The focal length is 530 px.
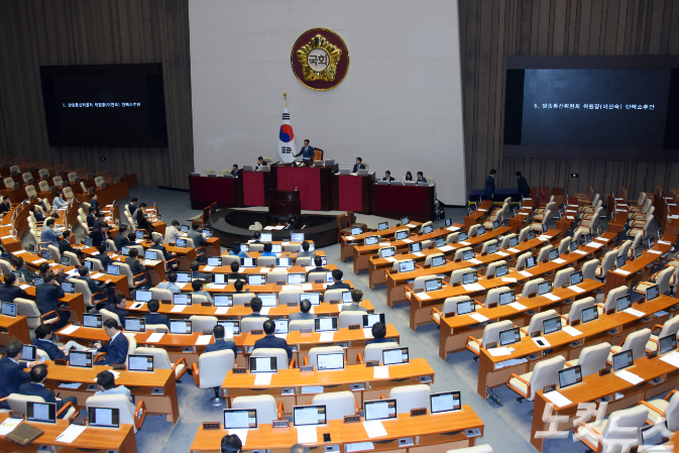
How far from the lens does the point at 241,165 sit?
767 inches

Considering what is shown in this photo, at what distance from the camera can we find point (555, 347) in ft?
24.4

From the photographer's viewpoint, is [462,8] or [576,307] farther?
[462,8]

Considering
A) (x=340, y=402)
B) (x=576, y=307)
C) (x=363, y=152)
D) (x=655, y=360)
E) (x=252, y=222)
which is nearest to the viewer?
(x=340, y=402)

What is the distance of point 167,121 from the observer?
20497mm

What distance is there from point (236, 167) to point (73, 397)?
11.9 meters

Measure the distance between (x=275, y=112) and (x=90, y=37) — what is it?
8.56 metres

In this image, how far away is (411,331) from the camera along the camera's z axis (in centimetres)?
912

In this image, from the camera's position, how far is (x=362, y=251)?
11785 millimetres

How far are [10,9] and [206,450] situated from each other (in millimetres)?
23006

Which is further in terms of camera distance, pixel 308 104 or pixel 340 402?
pixel 308 104

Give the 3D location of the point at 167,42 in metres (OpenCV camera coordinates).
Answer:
(-6.44, -6.89, 19.82)

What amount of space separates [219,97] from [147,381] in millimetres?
14584

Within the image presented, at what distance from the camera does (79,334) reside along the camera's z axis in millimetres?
7447

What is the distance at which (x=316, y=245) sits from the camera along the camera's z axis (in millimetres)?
14060

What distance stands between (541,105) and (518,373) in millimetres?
11428

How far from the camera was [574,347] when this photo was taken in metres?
7.58

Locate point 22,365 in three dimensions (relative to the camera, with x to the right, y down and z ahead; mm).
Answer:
(-3658, 1608, 6044)

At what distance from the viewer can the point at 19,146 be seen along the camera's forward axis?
2255 centimetres

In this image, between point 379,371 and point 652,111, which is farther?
point 652,111

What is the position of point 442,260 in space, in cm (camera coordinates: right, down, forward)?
(207, 69, 1065)

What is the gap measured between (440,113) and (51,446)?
1454 cm

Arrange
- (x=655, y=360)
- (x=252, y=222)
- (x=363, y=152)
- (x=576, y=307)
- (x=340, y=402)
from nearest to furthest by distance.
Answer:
(x=340, y=402) < (x=655, y=360) < (x=576, y=307) < (x=252, y=222) < (x=363, y=152)
